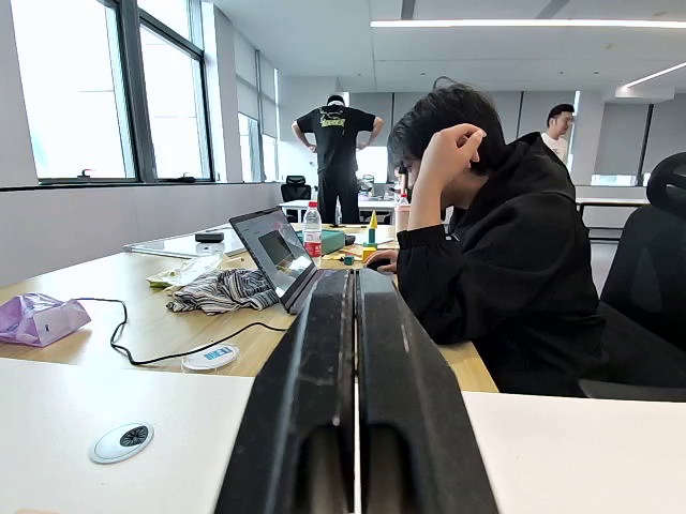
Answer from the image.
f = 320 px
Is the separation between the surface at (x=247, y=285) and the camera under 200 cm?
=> yes
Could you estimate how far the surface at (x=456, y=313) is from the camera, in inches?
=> about 22.1 in
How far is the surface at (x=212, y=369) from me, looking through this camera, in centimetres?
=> about 51.7 cm
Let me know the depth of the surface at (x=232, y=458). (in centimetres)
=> about 5.1 cm
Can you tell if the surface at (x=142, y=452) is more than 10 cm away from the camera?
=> yes
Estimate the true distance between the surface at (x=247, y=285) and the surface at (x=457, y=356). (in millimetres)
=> about 522 mm
